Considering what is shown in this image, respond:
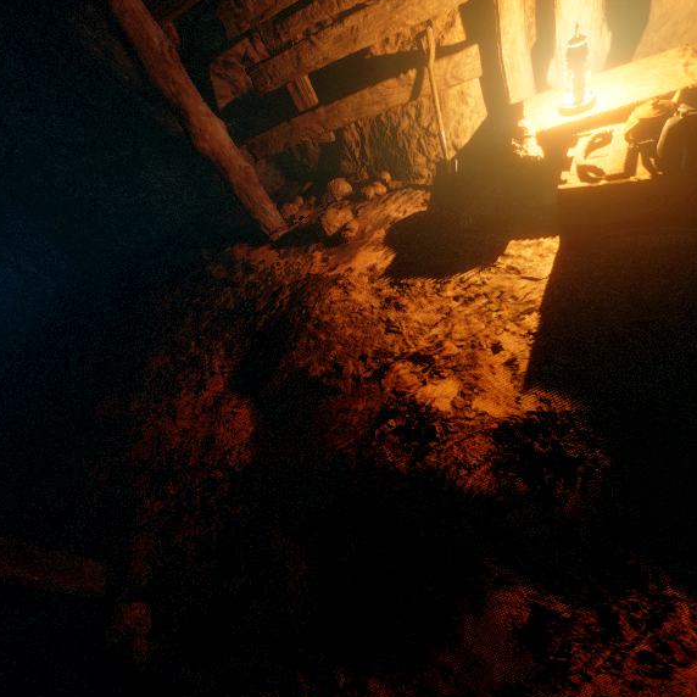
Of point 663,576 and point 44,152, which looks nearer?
point 663,576

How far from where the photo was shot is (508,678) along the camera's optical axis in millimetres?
1616

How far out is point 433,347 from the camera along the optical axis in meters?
2.72

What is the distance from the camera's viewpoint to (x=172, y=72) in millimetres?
3720

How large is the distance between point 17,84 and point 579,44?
6210 millimetres

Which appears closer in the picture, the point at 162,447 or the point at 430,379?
the point at 430,379

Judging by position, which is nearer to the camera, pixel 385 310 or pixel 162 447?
pixel 385 310

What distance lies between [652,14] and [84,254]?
7.76 m

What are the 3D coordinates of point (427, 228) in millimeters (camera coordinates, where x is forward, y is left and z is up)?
(3486, -713, 1078)

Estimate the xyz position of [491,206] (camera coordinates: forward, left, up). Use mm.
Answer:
(3390, -1261, 1244)

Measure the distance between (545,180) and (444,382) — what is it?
73.4 inches

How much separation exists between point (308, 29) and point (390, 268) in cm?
269

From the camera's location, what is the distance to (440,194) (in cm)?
381

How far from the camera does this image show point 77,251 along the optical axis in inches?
257

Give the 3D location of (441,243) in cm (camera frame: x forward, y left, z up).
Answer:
(324, -78, 88)

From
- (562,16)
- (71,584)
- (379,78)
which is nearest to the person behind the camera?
(71,584)

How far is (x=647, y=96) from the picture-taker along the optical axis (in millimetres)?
2483

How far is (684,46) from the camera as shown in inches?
104

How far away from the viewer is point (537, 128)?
278 centimetres

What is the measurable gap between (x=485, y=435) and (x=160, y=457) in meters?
2.71

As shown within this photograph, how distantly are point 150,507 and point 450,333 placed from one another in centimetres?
259

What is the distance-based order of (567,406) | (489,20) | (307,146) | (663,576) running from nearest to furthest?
(663,576) → (567,406) → (489,20) → (307,146)

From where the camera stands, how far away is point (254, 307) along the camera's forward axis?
166 inches
